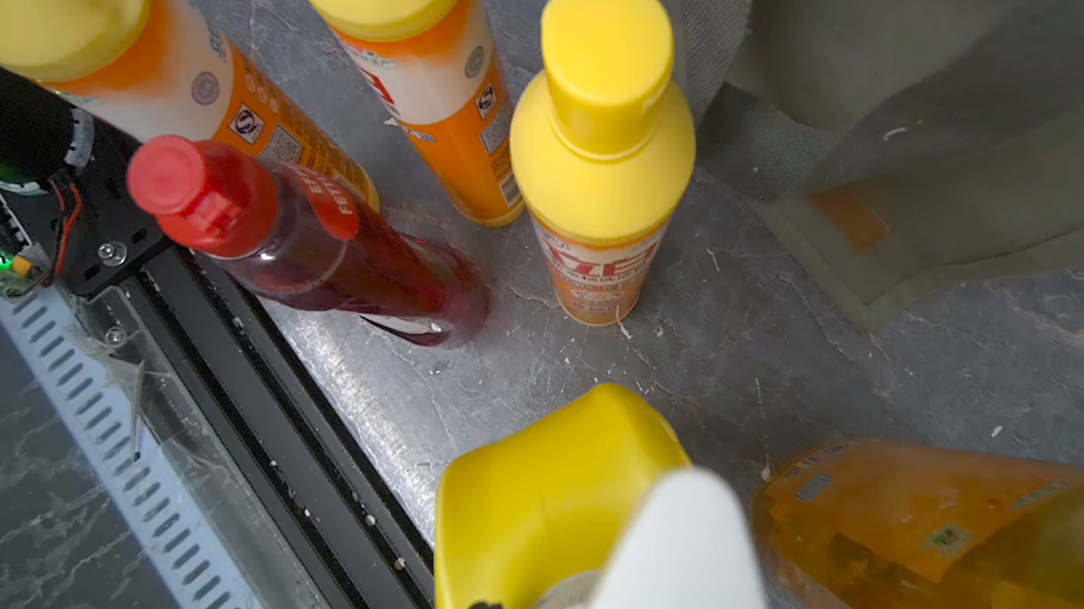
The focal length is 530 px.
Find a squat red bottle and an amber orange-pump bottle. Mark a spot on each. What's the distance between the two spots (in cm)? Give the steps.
Squat red bottle: pixel (320, 240), depth ≈ 17.7 cm
Amber orange-pump bottle: pixel (1005, 591), depth ≈ 15.0 cm
Offset across the image ≈ 23.0 cm
Depth offset = 17.7 - 15.0 = 2.7 cm
Distance = √(offset across the image² + depth offset²) = √(23.0² + 2.7²) = 23.2 cm
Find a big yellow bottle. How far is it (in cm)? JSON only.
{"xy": [538, 502], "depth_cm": 12.1}
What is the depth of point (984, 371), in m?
0.342
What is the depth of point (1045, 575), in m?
0.147
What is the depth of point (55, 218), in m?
0.331
